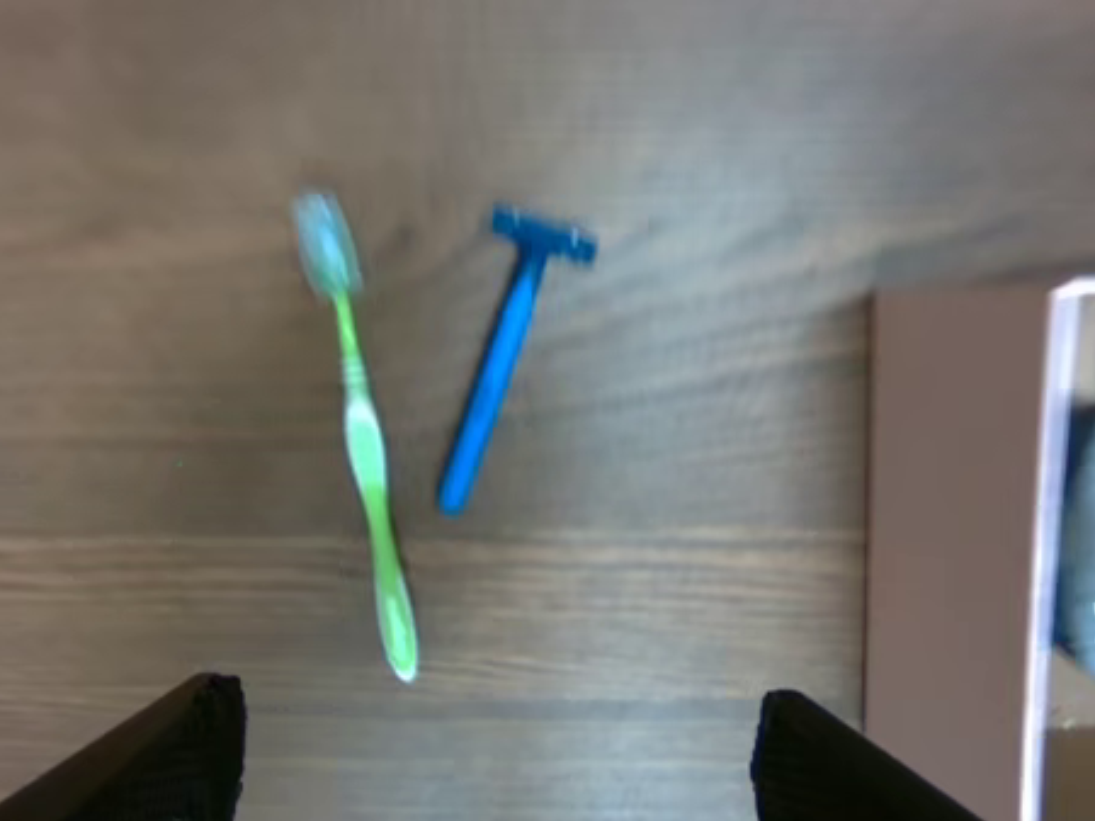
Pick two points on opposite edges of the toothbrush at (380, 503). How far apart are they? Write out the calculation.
True size ≈ 19.0 cm
Edges: (315, 191), (417, 674)
Size in the image = √((417 - 315)² + (674 - 191)²) = 494 px
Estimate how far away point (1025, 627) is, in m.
0.213
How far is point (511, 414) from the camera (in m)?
0.305
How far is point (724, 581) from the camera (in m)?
0.316
